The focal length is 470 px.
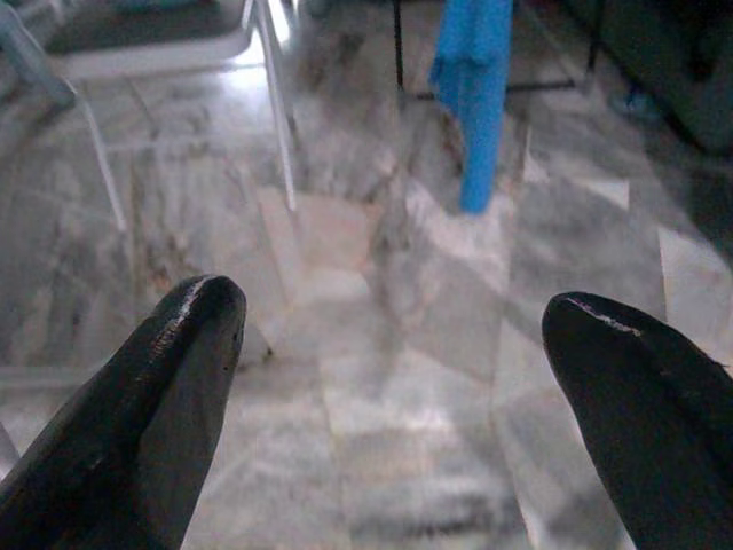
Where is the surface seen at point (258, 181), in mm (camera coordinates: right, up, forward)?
(-278, 232, 1161)

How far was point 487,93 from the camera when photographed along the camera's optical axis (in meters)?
0.794

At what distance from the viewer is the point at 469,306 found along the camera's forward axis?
0.921 meters

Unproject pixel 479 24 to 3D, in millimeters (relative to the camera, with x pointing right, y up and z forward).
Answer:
(174, 397, 735)

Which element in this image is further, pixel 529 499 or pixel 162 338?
pixel 529 499

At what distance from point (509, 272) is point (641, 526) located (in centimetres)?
92.8

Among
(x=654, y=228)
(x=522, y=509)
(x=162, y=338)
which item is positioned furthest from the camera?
(x=654, y=228)

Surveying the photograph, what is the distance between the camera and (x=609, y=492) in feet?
0.264

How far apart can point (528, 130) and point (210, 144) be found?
2.823 ft

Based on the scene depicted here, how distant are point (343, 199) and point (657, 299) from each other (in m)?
0.701

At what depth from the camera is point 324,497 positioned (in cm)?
72.6

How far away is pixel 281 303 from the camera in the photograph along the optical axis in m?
0.943

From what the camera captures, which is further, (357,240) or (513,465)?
(357,240)

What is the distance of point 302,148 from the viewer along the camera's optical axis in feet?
4.081

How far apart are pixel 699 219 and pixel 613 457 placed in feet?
3.865

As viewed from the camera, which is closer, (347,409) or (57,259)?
(347,409)

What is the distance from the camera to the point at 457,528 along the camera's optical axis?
0.696 m

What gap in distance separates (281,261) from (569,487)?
0.680 metres

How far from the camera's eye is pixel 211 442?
83mm

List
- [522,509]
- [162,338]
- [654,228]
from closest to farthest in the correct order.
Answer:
[162,338]
[522,509]
[654,228]

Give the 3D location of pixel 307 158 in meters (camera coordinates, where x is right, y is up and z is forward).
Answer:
(-0.163, 0.303, 1.216)

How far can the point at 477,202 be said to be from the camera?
92.6 cm

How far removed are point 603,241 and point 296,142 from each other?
801 millimetres
